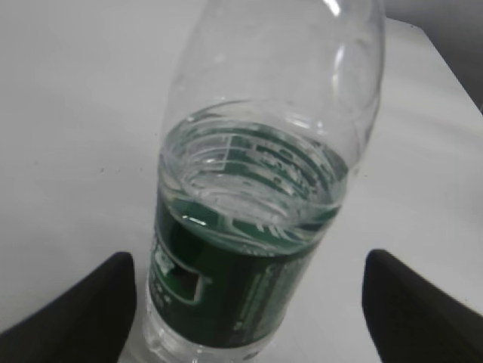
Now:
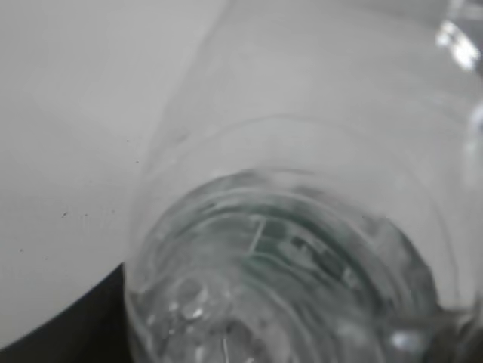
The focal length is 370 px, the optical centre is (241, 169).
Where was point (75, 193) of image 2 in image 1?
[94, 158]
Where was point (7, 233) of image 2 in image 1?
[42, 185]
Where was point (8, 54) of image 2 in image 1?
[23, 47]
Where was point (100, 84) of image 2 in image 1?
[107, 74]
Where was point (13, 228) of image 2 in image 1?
[46, 182]
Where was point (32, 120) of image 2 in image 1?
[51, 101]
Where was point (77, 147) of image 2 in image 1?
[92, 123]
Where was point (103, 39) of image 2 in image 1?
[105, 37]
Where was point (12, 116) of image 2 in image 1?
[33, 97]
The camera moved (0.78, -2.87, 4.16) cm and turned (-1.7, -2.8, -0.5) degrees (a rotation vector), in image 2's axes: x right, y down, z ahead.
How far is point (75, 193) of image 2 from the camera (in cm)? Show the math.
In image 1: (94, 158)
Lens distortion: small
With the camera's turn undone = (94, 158) rotated by (1.7, 2.8, 0.5) degrees = (115, 146)
Shift in y = 146 - 193 = -47 px
Pixels from centre = 146 - 169 = -23 px
Depth = (focal length × move down - pixels from centre × move ahead) / shift = (370 × (-2.87) - (-23) × 4.16) / (-47) = (-1061.9 - (-95.68)) / (-47) = -966.22 / (-47) = 20.6 cm
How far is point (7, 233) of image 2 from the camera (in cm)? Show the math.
In image 1: (42, 185)
Lens distortion: small
With the camera's turn undone = (42, 185) rotated by (1.7, 2.8, 0.5) degrees = (65, 172)
Shift in y = 172 - 233 = -61 px
Pixels from centre = 172 - 169 = 3 px
Depth = (focal length × move down - pixels from centre × move ahead) / shift = (370 × (-2.87) - 3 × 4.16) / (-61) = (-1061.9 - 12.48) / (-61) = -1074.38 / (-61) = 17.6 cm
